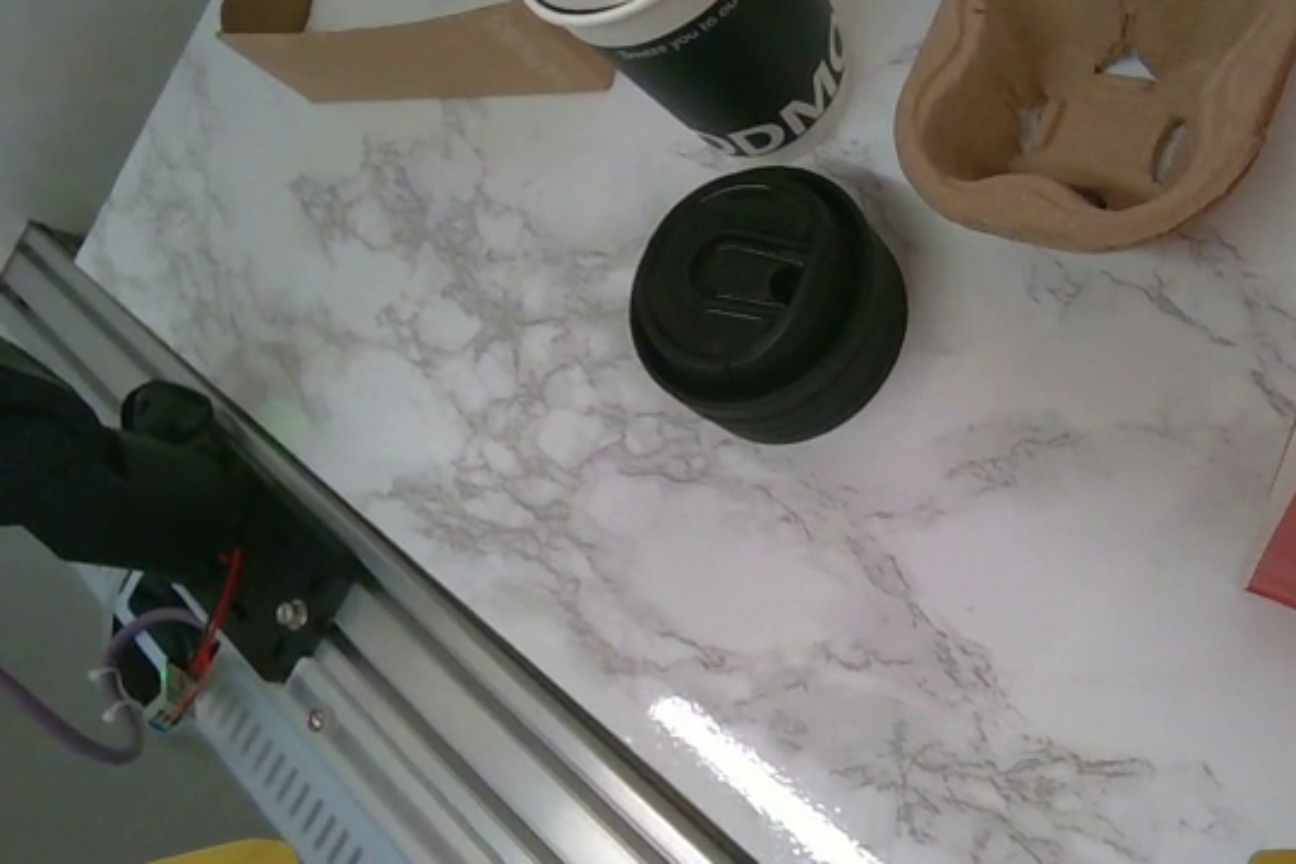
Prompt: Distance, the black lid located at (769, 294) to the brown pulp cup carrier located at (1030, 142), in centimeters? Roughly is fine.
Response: ~11cm

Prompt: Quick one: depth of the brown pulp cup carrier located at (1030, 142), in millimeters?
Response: It's roughly 320mm from the lens.

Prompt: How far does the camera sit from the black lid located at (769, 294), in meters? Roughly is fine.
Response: The camera is 0.30m from the black lid located at (769, 294).

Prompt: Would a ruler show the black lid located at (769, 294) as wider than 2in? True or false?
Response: true

